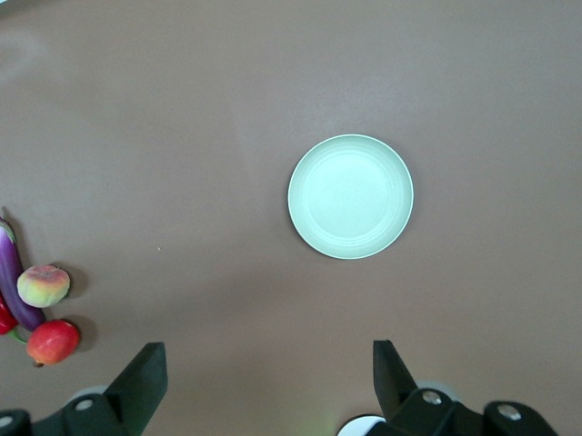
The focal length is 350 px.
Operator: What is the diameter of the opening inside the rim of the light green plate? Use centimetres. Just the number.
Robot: 20
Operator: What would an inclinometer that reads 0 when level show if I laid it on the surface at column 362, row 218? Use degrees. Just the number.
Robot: 3
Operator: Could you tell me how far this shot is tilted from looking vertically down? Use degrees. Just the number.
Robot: 9
